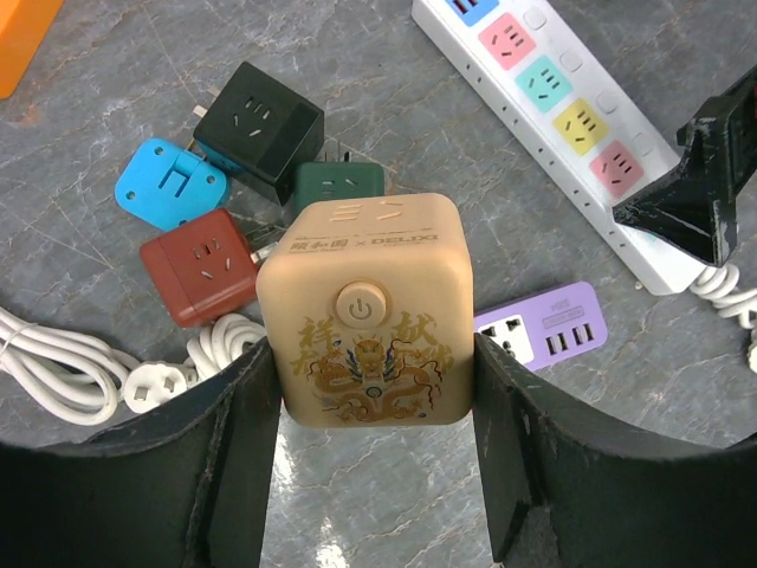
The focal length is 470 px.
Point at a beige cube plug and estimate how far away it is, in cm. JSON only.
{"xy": [367, 281], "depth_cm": 11.6}
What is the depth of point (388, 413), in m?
0.13
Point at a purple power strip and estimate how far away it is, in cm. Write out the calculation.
Pixel: (552, 326)
Edges: (530, 297), (552, 363)
Span in pixels = √((552 - 530)² + (363 - 297)²) = 70 px
Real span ≈ 4.9 cm
Distance from the camera = focal length · real span / span in pixels = 470 · 4.9 / 70 = 32.9 cm
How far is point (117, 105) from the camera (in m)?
0.33
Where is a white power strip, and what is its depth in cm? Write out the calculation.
Pixel: (516, 52)
Edges: (534, 157), (618, 86)
Span in pixels = √((618 - 534)² + (157 - 86)²) = 110 px
Real span ≈ 8.3 cm
Distance from the camera = focal length · real span / span in pixels = 470 · 8.3 / 110 = 35.5 cm
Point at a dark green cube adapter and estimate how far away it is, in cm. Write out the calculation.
Pixel: (319, 180)
Edges: (294, 190), (382, 170)
Span in pixels = √((382 - 294)² + (190 - 170)²) = 90 px
Real span ≈ 5.6 cm
Distance from the camera = focal length · real span / span in pixels = 470 · 5.6 / 90 = 29.2 cm
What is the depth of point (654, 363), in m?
0.37
